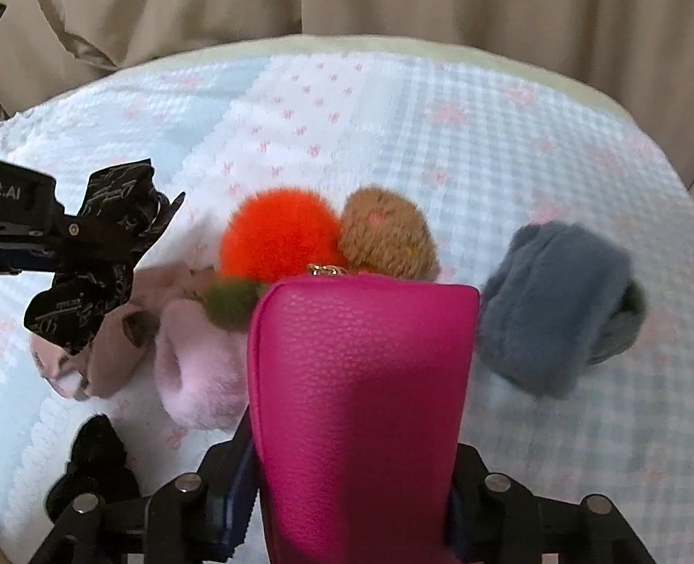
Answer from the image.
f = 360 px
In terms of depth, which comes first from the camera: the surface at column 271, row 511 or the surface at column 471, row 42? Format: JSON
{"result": "surface at column 271, row 511"}
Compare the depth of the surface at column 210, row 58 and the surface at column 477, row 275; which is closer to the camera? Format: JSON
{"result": "surface at column 477, row 275"}
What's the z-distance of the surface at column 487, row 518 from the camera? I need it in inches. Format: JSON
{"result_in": 2.5}
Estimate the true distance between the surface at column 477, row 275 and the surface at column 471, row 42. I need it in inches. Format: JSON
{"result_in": 20.2}
